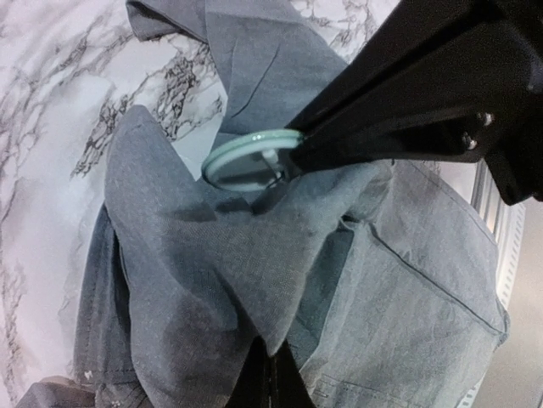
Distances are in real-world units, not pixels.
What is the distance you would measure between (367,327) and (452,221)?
139 mm

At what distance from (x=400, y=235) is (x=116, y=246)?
0.205 m

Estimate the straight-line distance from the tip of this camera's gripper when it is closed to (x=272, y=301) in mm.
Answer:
32

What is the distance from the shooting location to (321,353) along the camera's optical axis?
138 millimetres

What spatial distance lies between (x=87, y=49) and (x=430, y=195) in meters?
0.324

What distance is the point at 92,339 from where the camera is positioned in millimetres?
108

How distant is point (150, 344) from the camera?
95mm

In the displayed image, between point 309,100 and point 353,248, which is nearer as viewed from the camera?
point 353,248

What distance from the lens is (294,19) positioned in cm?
21.2

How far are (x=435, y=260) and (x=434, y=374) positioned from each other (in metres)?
0.103

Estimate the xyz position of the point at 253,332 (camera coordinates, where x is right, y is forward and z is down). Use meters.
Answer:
(-0.005, 0.084, 0.042)

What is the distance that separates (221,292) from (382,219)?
0.159 meters

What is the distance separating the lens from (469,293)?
0.229 meters

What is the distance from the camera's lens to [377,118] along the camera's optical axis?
0.238 feet

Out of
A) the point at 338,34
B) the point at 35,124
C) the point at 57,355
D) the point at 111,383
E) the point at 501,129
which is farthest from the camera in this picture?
the point at 338,34

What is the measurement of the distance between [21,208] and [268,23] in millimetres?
234

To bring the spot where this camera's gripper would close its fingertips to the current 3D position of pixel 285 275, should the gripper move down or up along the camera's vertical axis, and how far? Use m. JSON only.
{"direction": "up", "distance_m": 0.033}

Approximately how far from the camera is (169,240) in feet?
0.275

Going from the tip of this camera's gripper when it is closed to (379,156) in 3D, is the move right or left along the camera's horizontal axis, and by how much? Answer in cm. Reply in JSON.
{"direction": "right", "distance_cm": 3.9}

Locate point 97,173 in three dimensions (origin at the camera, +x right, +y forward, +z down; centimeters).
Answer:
(-11.4, 16.9, -1.7)

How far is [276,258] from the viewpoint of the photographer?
7.4 cm

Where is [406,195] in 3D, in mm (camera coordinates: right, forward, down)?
(119, 232, -4)

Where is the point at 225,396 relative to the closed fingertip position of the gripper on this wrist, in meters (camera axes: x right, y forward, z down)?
(-0.017, 0.000, 0.023)

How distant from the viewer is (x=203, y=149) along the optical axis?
0.193 metres

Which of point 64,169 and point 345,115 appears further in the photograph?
point 64,169

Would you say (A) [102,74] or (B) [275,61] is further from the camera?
(B) [275,61]

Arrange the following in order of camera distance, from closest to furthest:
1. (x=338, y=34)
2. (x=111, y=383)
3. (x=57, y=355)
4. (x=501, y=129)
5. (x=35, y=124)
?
(x=501, y=129) < (x=111, y=383) < (x=57, y=355) < (x=35, y=124) < (x=338, y=34)
